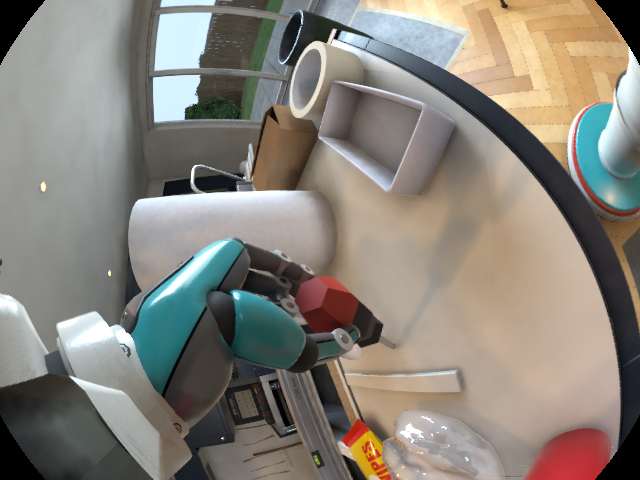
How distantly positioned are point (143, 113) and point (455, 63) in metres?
3.607

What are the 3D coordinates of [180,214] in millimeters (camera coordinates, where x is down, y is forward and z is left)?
(-28, 207, 153)

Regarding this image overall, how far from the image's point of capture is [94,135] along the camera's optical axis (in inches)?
41.07

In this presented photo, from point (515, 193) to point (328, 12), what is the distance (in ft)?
9.583

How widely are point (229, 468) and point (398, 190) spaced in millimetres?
2910

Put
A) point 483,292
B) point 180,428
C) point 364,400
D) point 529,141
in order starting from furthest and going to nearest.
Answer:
point 364,400
point 483,292
point 529,141
point 180,428

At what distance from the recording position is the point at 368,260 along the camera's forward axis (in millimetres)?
237

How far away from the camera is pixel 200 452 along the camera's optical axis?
1201mm

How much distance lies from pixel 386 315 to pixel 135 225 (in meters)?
0.288

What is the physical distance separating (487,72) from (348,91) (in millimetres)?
1038

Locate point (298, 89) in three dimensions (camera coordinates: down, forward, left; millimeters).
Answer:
(-215, 262, 31)

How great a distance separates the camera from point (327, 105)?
0.206 m

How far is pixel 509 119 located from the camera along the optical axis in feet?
0.300

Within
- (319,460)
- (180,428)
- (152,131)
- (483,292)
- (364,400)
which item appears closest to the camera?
(180,428)

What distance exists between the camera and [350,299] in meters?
0.102

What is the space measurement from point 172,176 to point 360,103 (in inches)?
161.64

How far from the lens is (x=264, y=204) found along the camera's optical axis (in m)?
0.256

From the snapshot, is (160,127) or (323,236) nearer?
(323,236)

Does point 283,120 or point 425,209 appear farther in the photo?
point 283,120

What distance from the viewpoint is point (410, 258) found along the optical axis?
18.4 centimetres

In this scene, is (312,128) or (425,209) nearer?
(425,209)

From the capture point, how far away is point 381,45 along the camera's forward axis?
17.2cm

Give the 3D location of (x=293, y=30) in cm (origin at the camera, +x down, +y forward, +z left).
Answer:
(-161.6, 113.9, 20.4)
